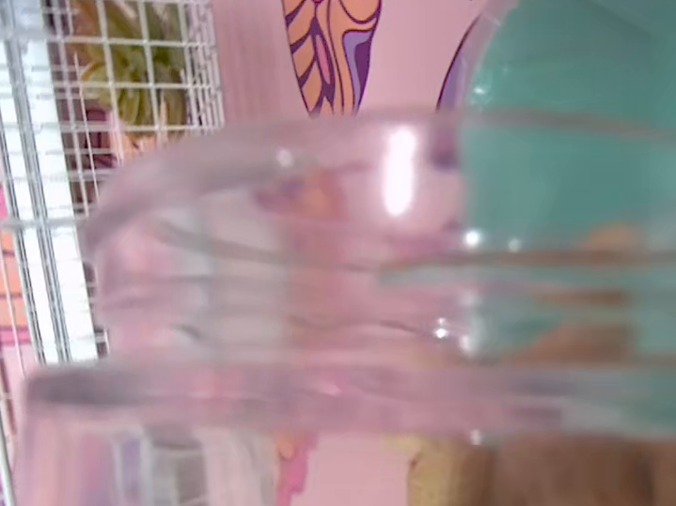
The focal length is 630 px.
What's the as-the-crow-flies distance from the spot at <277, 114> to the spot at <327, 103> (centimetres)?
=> 3.5
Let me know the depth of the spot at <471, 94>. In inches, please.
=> 7.8
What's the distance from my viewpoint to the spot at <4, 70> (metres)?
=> 0.392
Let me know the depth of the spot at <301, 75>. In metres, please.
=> 0.450
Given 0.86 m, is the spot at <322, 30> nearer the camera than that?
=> yep
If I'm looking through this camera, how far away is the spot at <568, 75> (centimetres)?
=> 19.6
